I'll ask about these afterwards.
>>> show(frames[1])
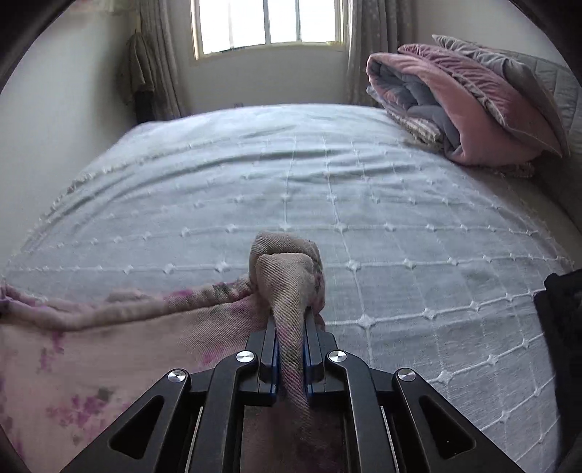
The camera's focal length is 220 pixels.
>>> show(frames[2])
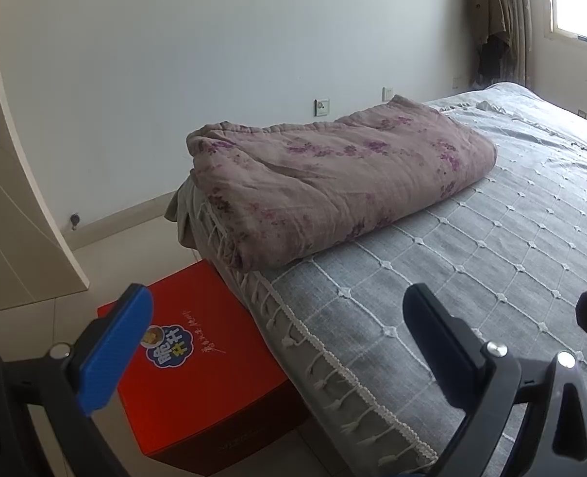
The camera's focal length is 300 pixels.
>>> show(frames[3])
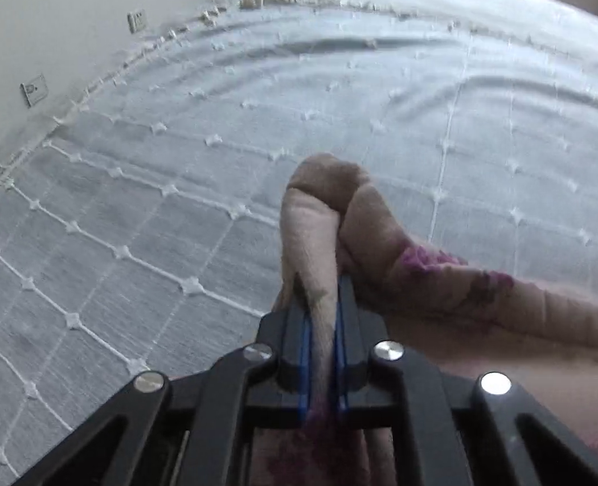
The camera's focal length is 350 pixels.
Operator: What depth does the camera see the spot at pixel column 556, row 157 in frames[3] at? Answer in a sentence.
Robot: The spot at pixel column 556, row 157 in frames[3] sits about 28.8 cm away.
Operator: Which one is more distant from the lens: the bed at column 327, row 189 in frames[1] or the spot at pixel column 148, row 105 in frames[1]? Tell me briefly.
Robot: The spot at pixel column 148, row 105 in frames[1].
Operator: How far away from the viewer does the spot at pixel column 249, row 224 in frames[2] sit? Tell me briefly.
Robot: About 29.1 cm from the camera.
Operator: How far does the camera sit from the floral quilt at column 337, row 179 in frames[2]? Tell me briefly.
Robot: Roughly 33.8 cm.
